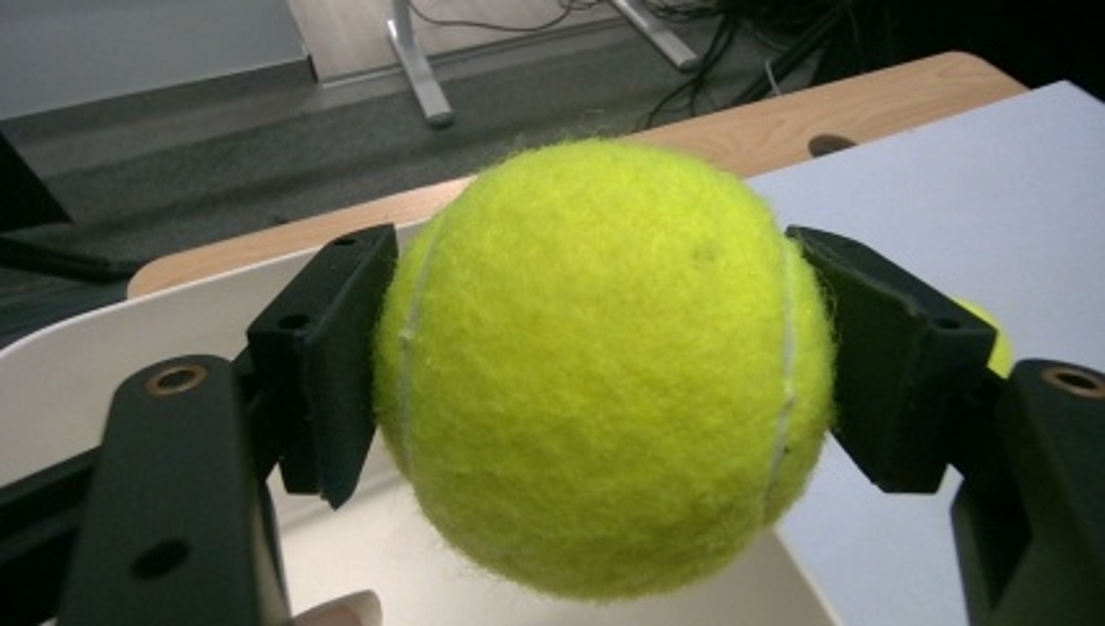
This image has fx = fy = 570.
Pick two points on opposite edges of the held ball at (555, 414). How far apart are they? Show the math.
Real size ≈ 6.9 cm
Endpoints: (435, 527), (770, 213)
Apparent size = √((770 − 435)² + (527 − 213)²) = 459 px
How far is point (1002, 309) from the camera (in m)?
0.366
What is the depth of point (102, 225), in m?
1.278
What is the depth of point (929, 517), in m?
0.283
